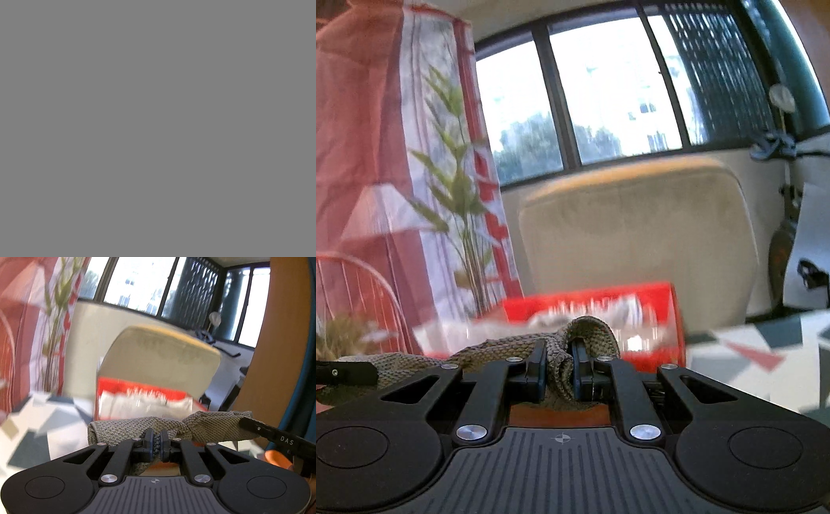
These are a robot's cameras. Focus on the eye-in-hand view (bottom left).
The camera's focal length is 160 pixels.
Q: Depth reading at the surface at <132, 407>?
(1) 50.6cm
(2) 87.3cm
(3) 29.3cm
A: (3)
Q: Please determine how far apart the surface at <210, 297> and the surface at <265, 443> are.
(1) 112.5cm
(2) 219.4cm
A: (2)
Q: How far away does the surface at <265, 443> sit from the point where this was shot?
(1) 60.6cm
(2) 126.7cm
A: (1)
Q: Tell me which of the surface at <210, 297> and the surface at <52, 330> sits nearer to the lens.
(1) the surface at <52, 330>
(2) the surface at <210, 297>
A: (1)
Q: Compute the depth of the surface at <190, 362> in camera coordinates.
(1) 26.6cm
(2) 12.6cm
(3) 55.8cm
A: (3)
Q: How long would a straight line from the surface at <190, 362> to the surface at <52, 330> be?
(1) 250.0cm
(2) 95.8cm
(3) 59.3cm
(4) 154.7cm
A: (3)
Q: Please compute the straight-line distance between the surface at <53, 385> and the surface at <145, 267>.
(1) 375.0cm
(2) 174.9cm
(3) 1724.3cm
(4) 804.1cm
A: (2)
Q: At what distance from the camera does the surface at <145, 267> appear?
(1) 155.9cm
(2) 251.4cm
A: (1)
